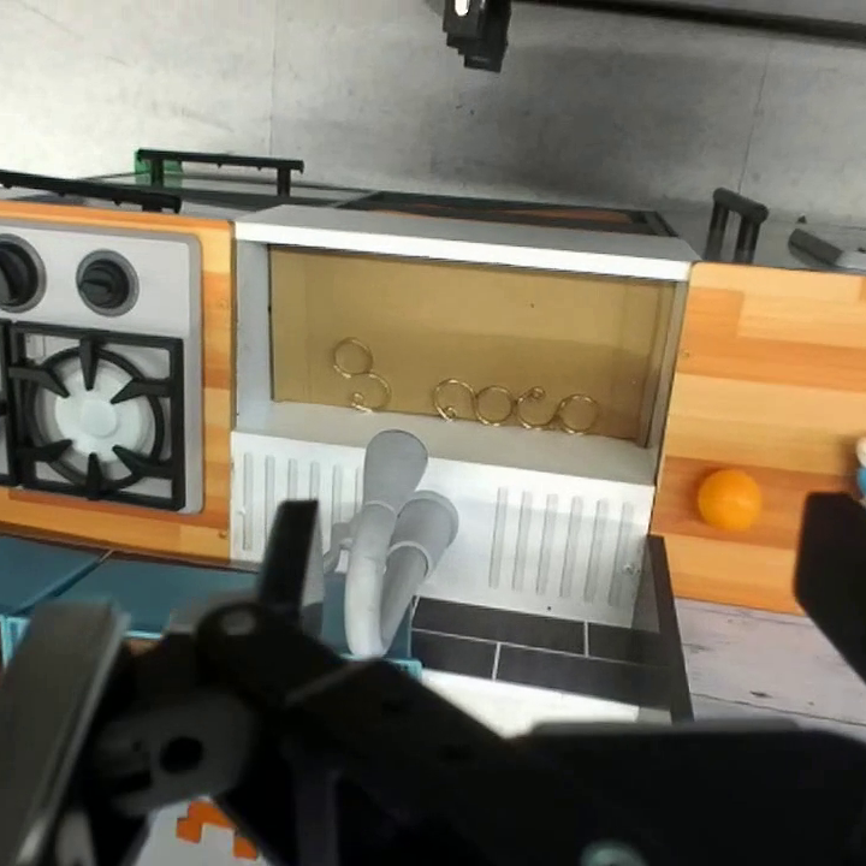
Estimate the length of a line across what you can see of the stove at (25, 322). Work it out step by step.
True span ≈ 21.7 cm
Opposite edges: (12, 485), (34, 223)
Span in the image = √((34 − 12)² + (485 − 223)²) = 263 px
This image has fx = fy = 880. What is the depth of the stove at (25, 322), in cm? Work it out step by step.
Distance = focal length × true span / span in the image = 880 × 21.7 / 263 = 72.6 cm
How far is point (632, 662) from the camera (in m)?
0.597
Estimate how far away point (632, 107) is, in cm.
103.8
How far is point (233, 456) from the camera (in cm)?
69.2
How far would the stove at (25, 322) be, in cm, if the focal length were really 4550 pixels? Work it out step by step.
Distance = focal length × true span / span in the image = 4550 × 21.7 / 263 = 375.4 cm
